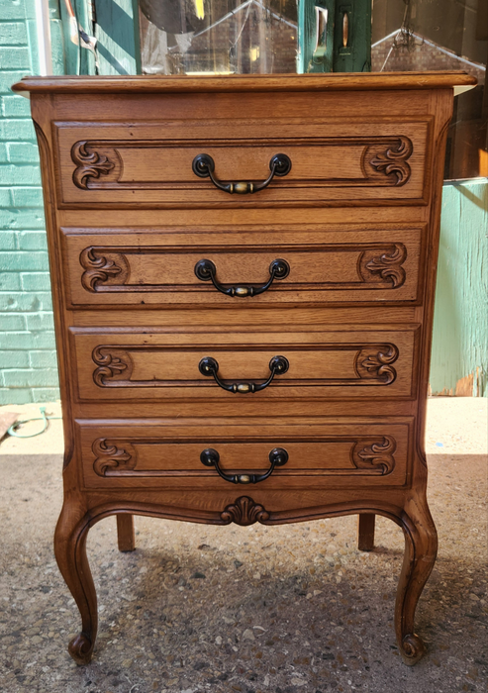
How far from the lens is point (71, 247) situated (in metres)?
1.07

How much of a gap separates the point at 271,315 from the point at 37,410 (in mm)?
1984

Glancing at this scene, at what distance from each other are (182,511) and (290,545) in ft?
2.16

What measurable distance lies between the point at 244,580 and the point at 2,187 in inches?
80.3

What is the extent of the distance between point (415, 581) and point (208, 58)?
1.91 meters

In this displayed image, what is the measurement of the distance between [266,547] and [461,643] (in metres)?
0.60

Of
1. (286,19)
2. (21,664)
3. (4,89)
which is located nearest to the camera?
(21,664)

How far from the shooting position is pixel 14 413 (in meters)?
2.68

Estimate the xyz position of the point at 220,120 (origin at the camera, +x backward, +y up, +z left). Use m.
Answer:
(-1.02, 0.41, 0.04)

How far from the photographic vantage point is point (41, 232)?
103 inches

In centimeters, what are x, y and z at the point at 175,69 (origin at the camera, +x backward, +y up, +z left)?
(-214, 105, 26)

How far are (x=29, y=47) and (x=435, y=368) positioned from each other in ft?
7.90

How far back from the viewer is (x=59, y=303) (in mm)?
1096

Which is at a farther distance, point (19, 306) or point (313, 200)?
point (19, 306)

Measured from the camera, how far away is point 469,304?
2.77 meters

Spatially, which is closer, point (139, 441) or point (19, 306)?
point (139, 441)

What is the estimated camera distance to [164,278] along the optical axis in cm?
108

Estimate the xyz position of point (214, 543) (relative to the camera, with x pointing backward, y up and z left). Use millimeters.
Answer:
(-1755, -614, 93)

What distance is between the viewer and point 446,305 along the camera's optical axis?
2.76 meters

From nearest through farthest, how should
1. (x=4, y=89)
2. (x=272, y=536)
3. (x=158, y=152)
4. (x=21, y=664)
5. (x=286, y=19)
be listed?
(x=158, y=152) → (x=21, y=664) → (x=272, y=536) → (x=286, y=19) → (x=4, y=89)

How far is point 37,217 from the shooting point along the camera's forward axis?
8.55 feet

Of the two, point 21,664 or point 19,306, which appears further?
point 19,306

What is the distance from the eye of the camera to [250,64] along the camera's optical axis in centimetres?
215
